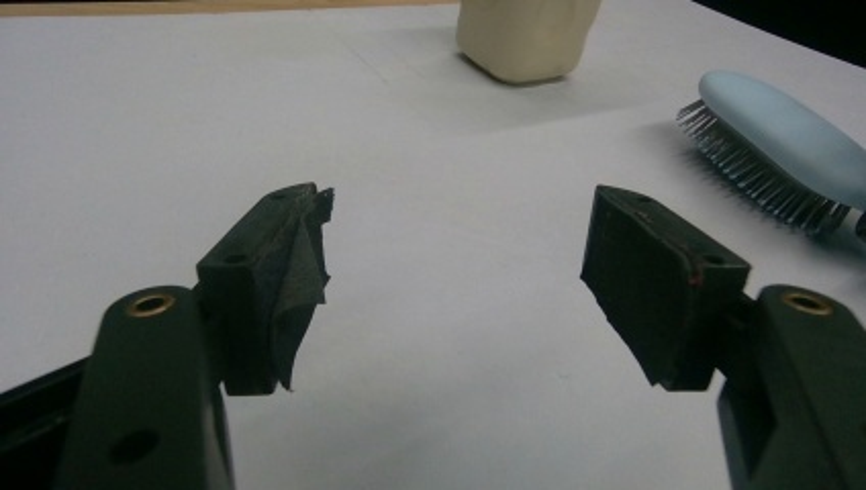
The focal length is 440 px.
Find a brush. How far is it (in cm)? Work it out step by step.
Location: (785, 158)
Endpoints: (746, 195), (808, 108)
Size in pixels = √((808 − 746)² + (195 − 108)²) = 107 px
Actual size ≈ 6.0 cm
Distance = focal length × actual size ÷ size in pixels = 440 × 6.0 ÷ 107 = 24.7 cm
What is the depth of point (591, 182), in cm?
24.6
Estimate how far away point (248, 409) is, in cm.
13.0
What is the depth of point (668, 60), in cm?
42.0
